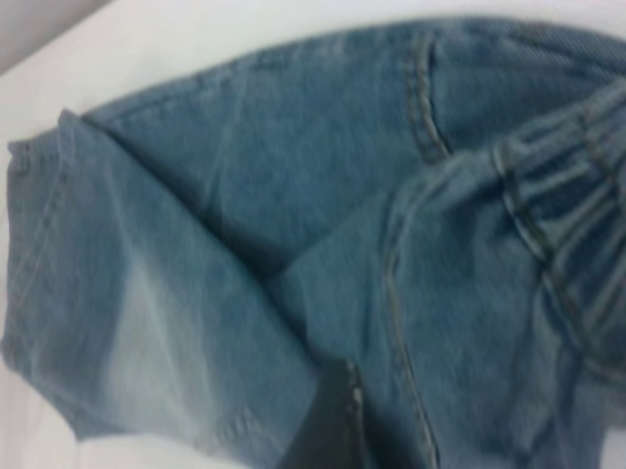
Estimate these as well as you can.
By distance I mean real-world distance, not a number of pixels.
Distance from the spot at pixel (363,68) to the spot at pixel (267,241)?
I'd say 10.3 centimeters.
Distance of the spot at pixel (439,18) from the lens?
Looks like 26.8 centimeters.
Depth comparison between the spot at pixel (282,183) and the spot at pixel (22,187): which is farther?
Farther: the spot at pixel (22,187)
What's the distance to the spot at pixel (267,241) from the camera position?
About 32.5 centimeters.
